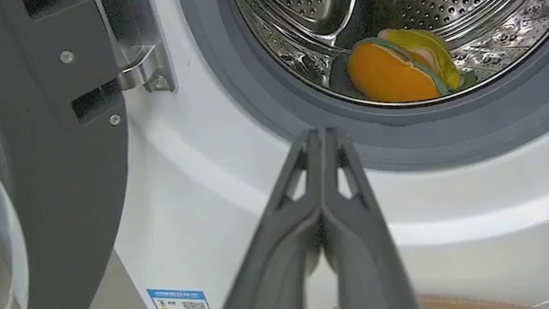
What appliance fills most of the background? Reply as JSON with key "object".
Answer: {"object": "washing machine"}
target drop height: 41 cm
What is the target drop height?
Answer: 41 cm
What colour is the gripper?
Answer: dark grey
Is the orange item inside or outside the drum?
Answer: inside the drum
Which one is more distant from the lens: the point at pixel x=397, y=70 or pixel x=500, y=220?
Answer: The point at pixel x=397, y=70.
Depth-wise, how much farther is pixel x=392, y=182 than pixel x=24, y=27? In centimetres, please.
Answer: About 14.8 centimetres.
